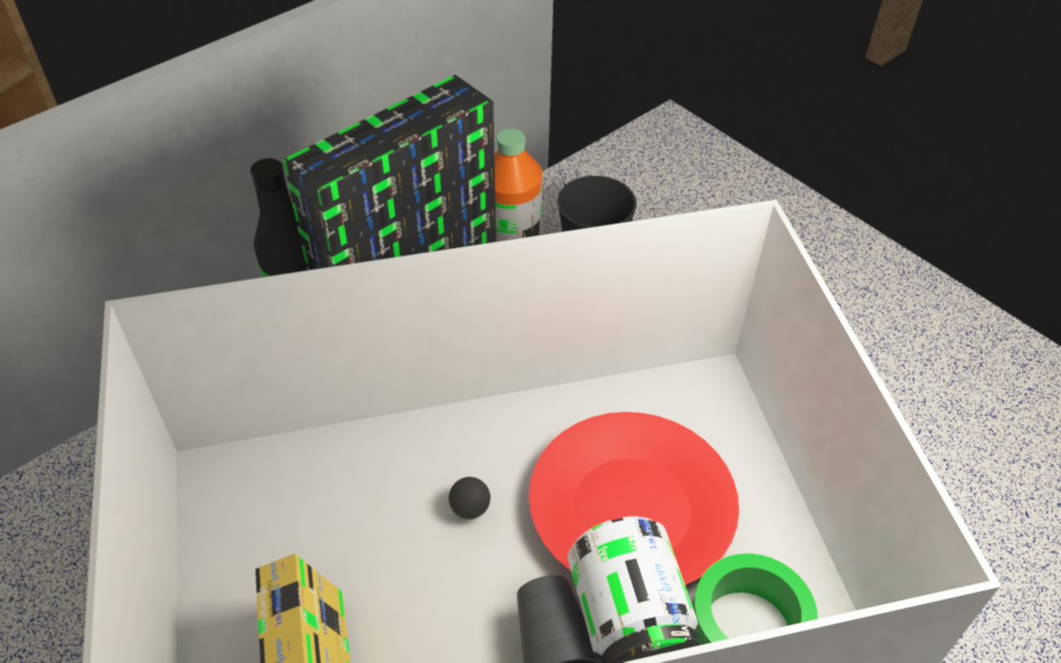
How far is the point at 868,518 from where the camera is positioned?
0.85 meters

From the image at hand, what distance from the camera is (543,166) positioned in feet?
5.71

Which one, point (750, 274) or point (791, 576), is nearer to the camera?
point (791, 576)

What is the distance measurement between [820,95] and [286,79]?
6.109 ft

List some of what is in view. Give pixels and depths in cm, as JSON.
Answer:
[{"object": "ball", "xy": [469, 497], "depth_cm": 93.1}, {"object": "plate", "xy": [637, 483], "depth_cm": 98.2}]

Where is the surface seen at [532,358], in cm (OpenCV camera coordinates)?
(0.2, 2.7, 102.3)

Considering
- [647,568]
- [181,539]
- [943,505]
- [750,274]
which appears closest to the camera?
[943,505]

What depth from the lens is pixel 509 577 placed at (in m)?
0.92

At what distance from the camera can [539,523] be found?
92.9 centimetres

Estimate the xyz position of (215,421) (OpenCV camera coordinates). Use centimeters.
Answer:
(-30.8, 8.8, 98.4)

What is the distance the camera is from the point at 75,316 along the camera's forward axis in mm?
1258

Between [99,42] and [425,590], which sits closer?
[425,590]

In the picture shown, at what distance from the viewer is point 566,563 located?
0.90 meters

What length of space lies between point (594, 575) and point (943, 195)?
199.3 centimetres

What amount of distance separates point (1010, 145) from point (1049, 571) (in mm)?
1966

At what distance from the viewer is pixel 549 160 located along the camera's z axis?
254.3cm

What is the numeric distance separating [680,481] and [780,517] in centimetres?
9.9

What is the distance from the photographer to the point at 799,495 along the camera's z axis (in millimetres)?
980
